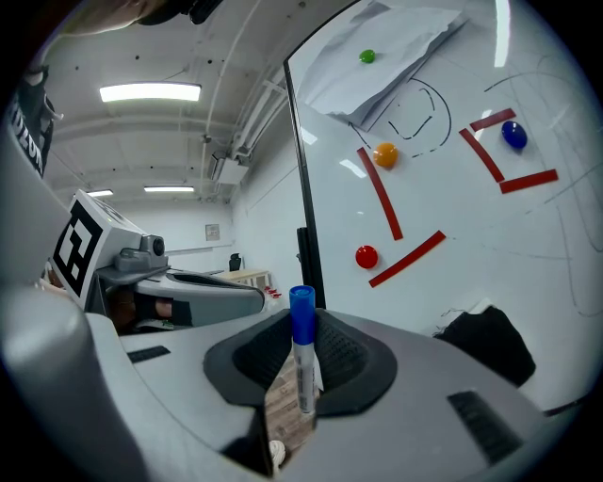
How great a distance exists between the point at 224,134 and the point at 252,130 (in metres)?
0.980

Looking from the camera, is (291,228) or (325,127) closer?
(325,127)

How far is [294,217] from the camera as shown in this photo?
1894 millimetres

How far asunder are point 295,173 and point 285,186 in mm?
282

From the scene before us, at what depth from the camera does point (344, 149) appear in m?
0.186

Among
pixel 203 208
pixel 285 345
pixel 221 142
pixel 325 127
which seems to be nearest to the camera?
pixel 285 345

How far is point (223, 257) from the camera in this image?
14.269ft

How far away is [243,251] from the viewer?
3.790m

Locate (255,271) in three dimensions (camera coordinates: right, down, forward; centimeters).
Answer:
(-96.4, 65.3, 276.0)

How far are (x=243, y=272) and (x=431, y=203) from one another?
120.49 inches

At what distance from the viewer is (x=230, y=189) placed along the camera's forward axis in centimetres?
412.9

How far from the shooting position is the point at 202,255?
390.2 centimetres

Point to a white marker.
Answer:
[301,372]

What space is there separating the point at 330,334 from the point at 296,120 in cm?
36.4

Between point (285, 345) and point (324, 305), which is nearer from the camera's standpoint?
point (285, 345)

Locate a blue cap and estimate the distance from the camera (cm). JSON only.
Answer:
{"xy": [301, 315], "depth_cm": 9.3}

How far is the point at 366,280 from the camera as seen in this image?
177mm

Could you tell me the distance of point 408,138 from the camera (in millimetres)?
121

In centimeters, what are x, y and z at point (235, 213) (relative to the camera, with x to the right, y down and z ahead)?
(-216.3, -82.8, 421.1)
